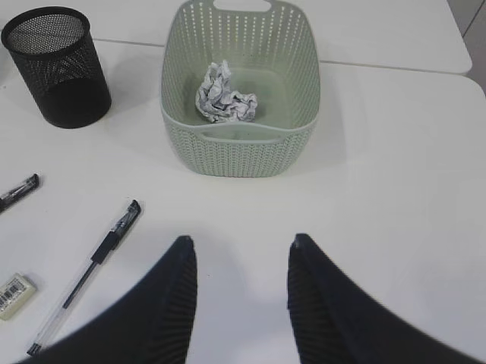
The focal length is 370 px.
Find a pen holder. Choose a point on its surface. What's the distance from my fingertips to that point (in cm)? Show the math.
Where the fingertips would meet: at (240, 245), depth ≈ 12.1 cm
Pen holder: at (57, 68), depth ≈ 36.5 cm
Ahead = object depth − fingertip depth = 36.5 − 12.1 = 24.4 cm
Right of the fingertips ≈ -18.0 cm
Down from the fingertips ≈ -12.1 cm
Total distance = √(ahead² + right² + down²) = √(24.4² + (-18.0)² + (-12.1)²) = 32.6 cm
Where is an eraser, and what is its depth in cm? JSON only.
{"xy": [15, 294], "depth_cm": 30.8}
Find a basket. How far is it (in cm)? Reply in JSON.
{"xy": [239, 145], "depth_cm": 33.2}
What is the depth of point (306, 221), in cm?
37.2
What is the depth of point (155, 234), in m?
0.358
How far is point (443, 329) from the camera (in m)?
0.315
